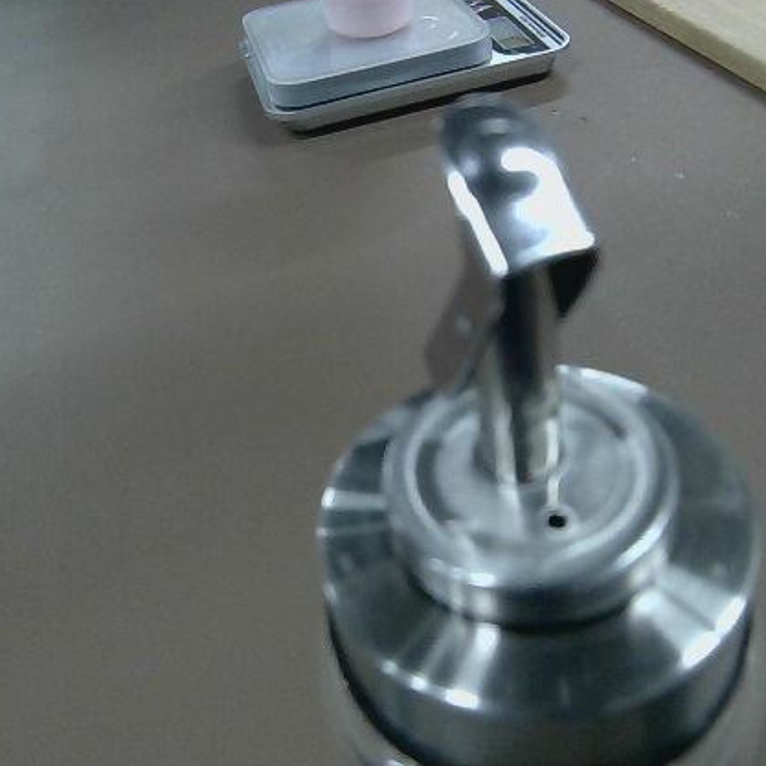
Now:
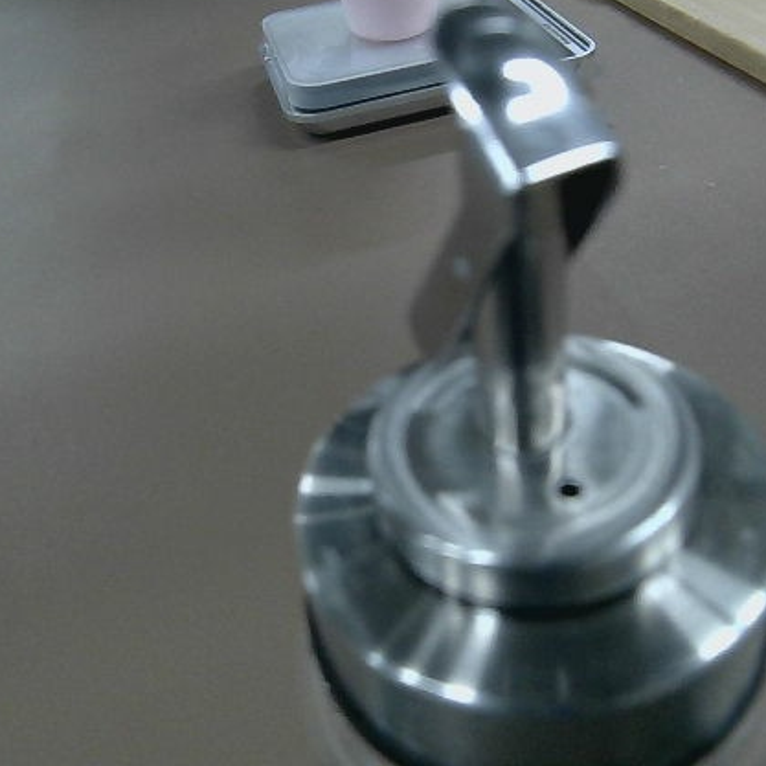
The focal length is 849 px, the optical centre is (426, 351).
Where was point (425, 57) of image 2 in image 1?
[401, 55]
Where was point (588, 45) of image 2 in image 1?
[563, 38]
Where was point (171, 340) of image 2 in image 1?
[157, 337]
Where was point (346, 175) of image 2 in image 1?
[326, 171]
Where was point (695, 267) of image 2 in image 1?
[663, 258]
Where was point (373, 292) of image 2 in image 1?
[352, 288]
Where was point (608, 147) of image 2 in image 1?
moved
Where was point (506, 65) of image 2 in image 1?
moved
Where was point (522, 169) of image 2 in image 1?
moved
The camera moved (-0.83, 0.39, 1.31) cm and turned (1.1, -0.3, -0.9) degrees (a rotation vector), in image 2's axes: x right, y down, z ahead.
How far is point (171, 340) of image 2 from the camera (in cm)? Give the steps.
Same point in image 1: (157, 337)
Lens distortion: small
Without the rotation = (157, 337) rotated by (-1.1, 0.3, 0.9) degrees = (162, 349)
Parallax in x = 162 - 171 = -9 px, too small to triangulate
Depth ≈ 38.7 cm
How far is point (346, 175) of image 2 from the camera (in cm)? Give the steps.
Same point in image 1: (326, 171)
Lens distortion: small
Without the rotation = (326, 171) rotated by (-1.1, 0.3, 0.9) degrees = (334, 187)
Parallax in x = 334 - 346 = -12 px
Pixels from centre = 334 - 426 = -92 px
Depth = (focal length × move right - pixels from centre × move ahead) / parallax = (849 × (-0.83) - (-92) × 1.31) / (-12) = (-704.67 - (-120.52)) / (-12) = -584.15 / (-12) = 48.7 cm
